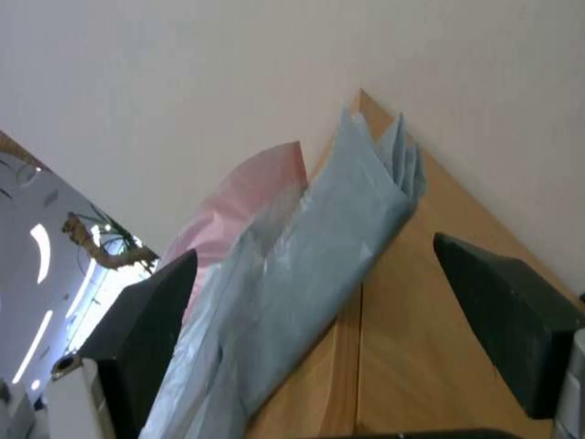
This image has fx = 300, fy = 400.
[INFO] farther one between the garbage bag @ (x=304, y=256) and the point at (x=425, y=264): The point at (x=425, y=264)
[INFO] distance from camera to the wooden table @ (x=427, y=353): 16.3 cm
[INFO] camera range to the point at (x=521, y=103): 36.5 cm
